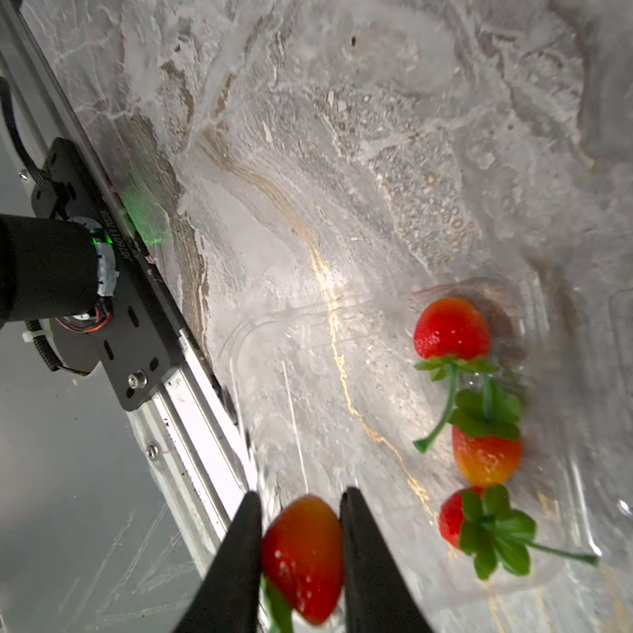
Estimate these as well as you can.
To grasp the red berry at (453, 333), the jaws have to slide right.
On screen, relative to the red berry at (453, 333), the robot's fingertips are lower.
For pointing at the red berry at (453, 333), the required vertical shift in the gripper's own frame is up.
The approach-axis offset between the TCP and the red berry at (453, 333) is 5.2 cm.
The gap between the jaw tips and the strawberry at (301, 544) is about 2.2 cm.
